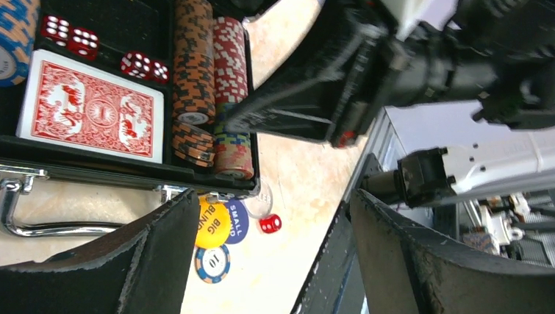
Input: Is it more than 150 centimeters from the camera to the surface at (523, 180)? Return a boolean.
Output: false
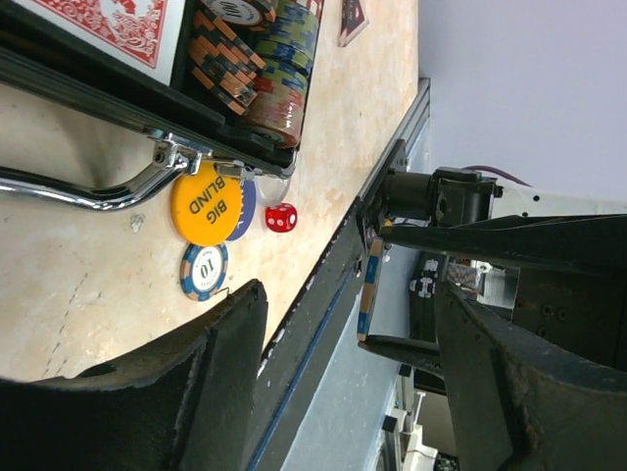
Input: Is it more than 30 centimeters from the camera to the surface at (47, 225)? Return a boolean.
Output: false
